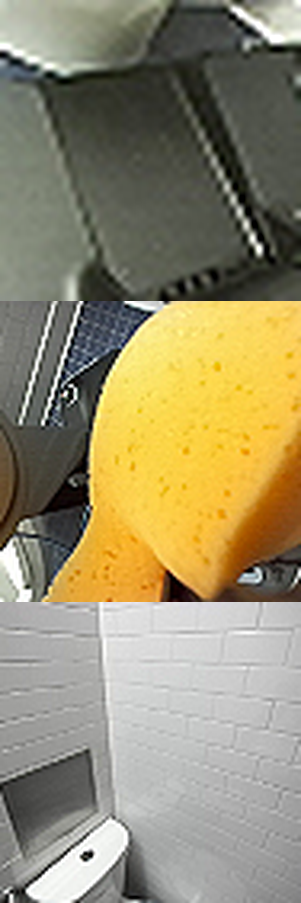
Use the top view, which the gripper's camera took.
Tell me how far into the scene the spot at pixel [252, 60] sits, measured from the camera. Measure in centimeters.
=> 66.4
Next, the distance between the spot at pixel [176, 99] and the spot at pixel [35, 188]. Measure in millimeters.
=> 221
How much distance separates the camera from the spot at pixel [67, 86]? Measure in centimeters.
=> 61.1
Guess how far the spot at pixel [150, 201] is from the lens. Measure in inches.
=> 22.7
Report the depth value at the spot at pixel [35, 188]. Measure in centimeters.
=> 50.1
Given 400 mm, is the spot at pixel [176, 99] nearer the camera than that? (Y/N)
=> N
